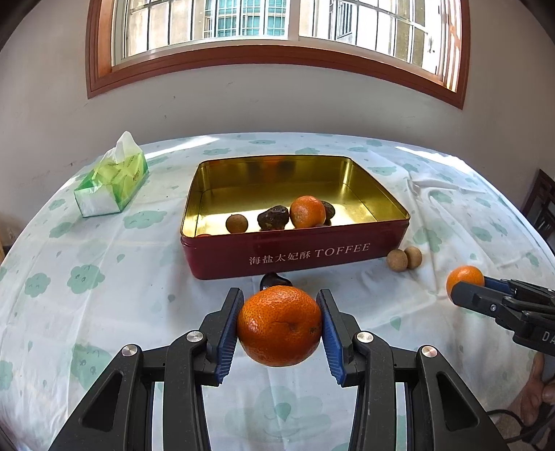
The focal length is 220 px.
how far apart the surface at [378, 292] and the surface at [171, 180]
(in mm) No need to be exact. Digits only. 371
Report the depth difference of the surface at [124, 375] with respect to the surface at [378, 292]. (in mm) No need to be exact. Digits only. -144
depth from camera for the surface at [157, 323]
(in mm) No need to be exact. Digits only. 158
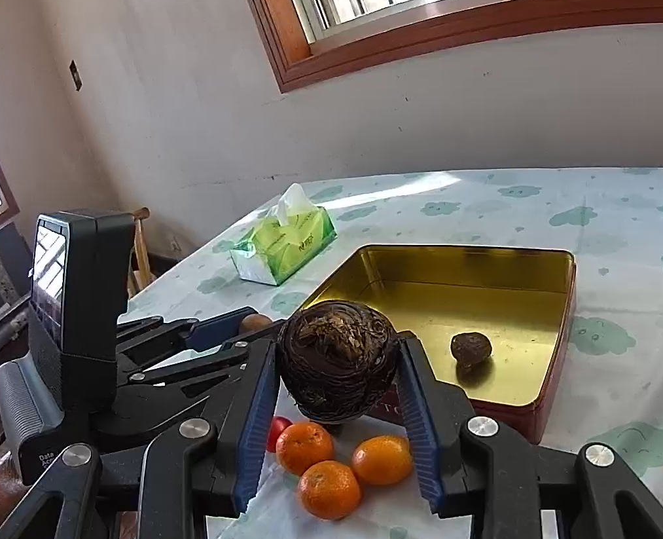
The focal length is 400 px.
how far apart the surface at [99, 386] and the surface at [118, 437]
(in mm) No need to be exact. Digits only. 22
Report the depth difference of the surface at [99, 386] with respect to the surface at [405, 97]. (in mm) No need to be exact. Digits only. -663
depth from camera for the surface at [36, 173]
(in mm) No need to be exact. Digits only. 2213
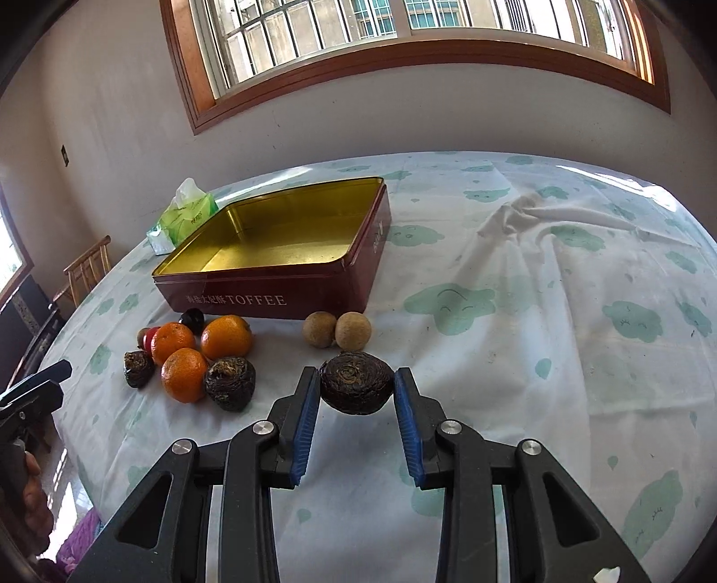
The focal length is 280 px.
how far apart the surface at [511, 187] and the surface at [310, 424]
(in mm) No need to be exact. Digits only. 368
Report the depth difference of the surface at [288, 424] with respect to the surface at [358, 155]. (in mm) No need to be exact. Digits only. -601
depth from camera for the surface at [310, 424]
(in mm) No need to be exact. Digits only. 94
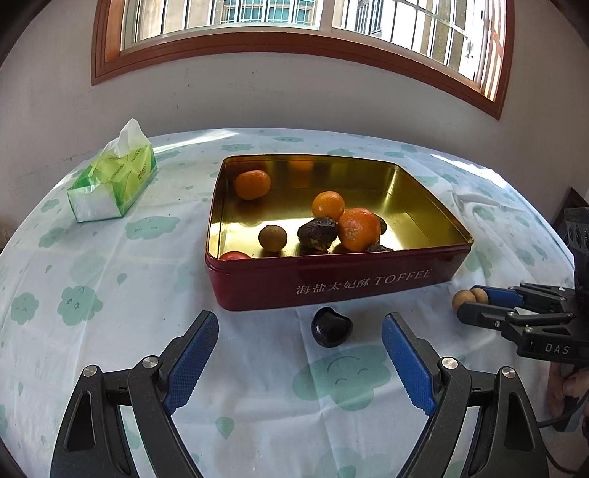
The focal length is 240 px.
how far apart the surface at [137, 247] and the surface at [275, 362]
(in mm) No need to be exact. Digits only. 179
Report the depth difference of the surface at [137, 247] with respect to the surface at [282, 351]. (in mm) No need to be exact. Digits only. 59
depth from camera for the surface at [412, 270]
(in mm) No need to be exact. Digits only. 171
